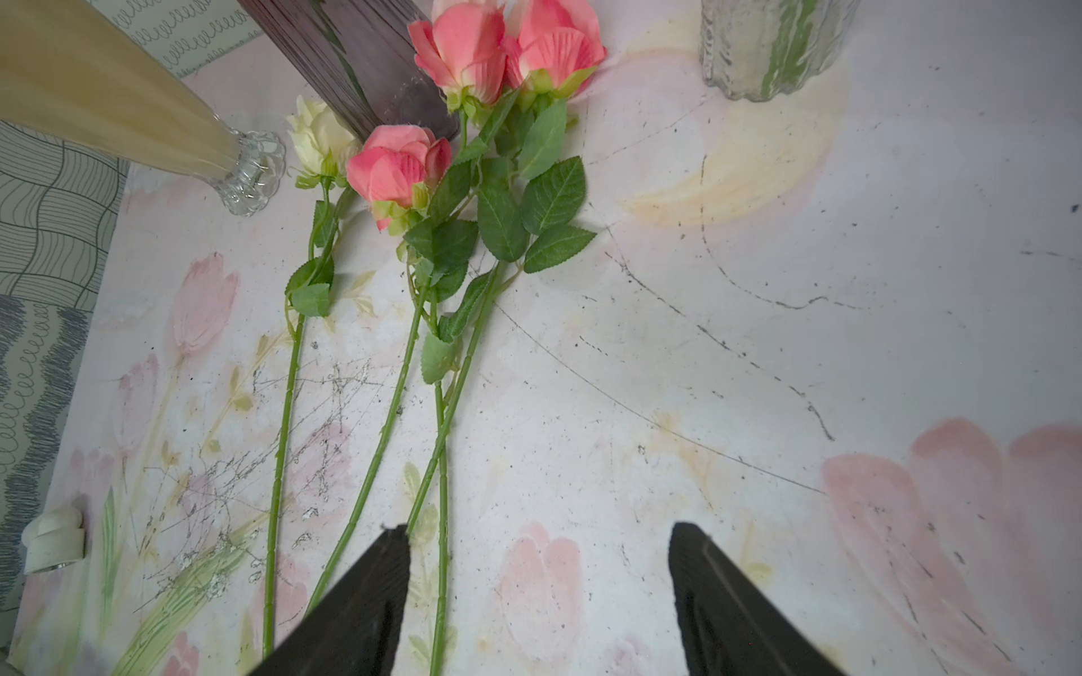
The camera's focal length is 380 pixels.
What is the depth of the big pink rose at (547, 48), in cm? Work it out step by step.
Actual size: about 7.0 cm
Edge pixels: (504, 48), (605, 48)
Size in pixels = 605 - 504 = 101 px
Distance from the camera = focal length * actual size / size in pixels = 380 * 7.0 / 101 = 26.3 cm
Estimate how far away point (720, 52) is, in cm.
21.5
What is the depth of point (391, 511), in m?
0.273
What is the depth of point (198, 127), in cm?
35.0
